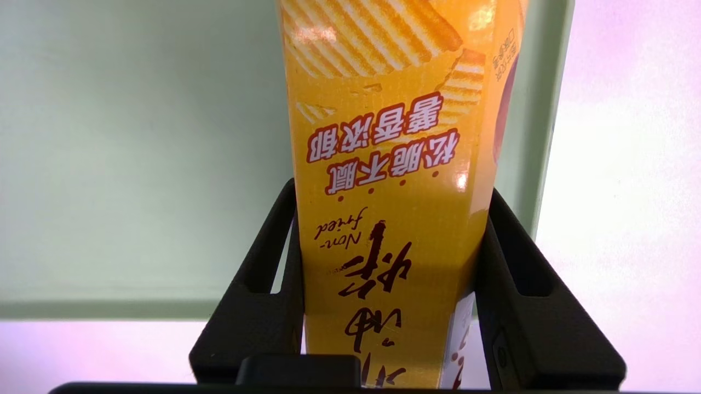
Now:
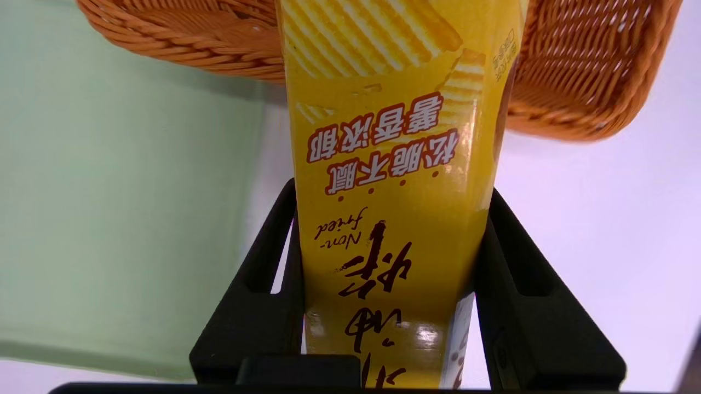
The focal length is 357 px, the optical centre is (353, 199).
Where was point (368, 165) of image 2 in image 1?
moved
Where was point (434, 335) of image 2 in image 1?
moved
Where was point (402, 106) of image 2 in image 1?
moved
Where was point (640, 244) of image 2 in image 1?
out of view
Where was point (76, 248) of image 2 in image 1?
[272, 159]
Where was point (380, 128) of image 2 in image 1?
moved
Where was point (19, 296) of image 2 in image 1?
[223, 236]
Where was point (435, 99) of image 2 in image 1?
moved
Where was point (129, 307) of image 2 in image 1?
hidden
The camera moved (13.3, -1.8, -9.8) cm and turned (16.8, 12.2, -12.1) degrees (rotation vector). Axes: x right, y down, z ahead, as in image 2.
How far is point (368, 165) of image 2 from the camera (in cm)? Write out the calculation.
In image 1: it moved, so can't triangulate
Depth by eye ≈ 8.4 cm
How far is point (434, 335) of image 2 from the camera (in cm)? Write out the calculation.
In image 1: it moved, so can't triangulate
Depth by eye ≈ 10.2 cm
